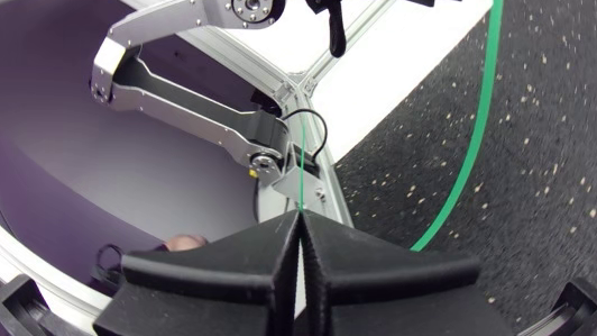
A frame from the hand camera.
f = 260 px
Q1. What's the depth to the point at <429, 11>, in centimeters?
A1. 42.1 centimeters

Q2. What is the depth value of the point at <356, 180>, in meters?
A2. 0.379 meters

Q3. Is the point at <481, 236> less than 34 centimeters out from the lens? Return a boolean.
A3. True

